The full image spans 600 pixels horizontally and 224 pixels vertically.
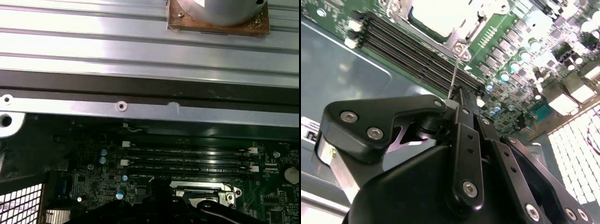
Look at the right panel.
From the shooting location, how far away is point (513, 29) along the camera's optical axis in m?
0.17

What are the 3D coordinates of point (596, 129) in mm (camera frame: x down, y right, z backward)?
(16, 127, -158)

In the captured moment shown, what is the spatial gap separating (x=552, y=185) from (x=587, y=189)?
0.08m

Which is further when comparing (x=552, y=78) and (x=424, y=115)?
(x=552, y=78)

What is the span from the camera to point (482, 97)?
0.20m

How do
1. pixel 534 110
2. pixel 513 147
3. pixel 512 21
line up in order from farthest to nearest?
pixel 534 110 > pixel 512 21 > pixel 513 147

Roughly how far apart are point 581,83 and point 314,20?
10.89 inches

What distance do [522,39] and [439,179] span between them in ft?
0.52

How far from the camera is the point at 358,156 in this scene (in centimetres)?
7.1

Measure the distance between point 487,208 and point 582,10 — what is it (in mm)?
176

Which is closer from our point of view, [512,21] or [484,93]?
[512,21]

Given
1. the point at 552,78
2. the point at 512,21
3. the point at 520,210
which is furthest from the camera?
the point at 552,78

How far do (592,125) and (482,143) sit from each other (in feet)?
0.40

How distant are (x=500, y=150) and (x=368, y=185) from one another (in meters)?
0.06

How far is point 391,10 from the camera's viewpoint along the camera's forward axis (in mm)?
172

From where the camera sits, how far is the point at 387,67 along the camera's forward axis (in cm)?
21.5

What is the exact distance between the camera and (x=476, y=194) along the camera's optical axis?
0.07 m

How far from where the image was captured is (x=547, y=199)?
8.9cm

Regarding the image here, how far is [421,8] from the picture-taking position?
0.537 feet

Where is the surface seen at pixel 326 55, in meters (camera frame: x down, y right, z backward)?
(-0.060, -0.135, -0.200)

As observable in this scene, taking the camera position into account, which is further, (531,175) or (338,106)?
(531,175)

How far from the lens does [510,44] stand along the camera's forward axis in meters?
0.17

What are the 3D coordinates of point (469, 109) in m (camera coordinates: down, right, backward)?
(-0.001, 0.014, -0.133)
